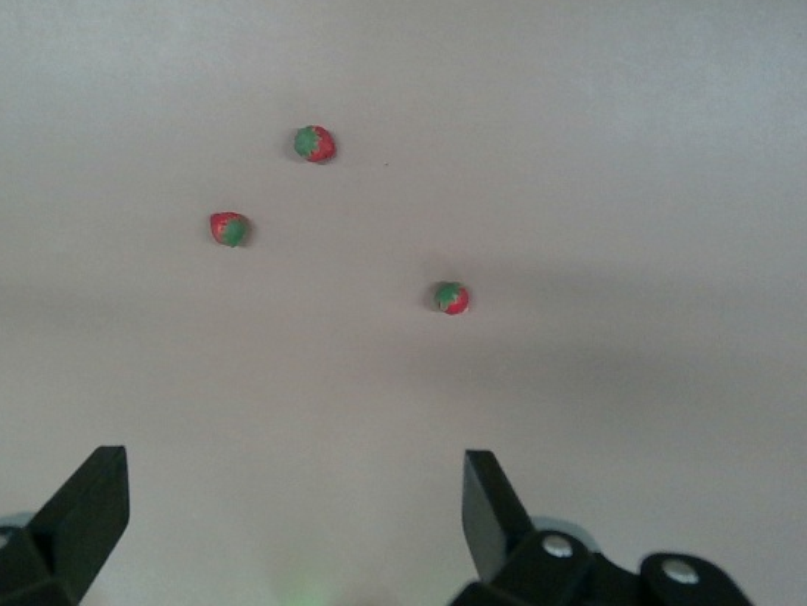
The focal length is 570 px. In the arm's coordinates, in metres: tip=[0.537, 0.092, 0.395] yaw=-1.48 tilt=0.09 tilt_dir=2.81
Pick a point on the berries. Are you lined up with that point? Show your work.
Berries: pixel (230, 230)
Where the gripper would land: (340, 232)
Gap right in the picture: about -0.102 m
Gap up in the picture: about 0.006 m
Picture right, in the arm's axes = (cos(yaw), sin(yaw)) = (cos(-1.48), sin(-1.48)) = (0.091, -0.996)
Picture up, in the arm's axes = (-sin(yaw), cos(yaw)) = (0.996, 0.091)
Move = gap right * picture right + gap up * picture up = -0.102 * (0.091, -0.996) + 0.006 * (0.996, 0.091) = (-0.003, 0.102) m
Target = tip + move = (0.537, 0.092) + (-0.003, 0.102) = (0.534, 0.194) m
Length of the move = sqrt((-0.003)^2 + 0.102^2) = 0.102 m
Lined up (within 0.02 m)? 0.102 >= 0.02, so no
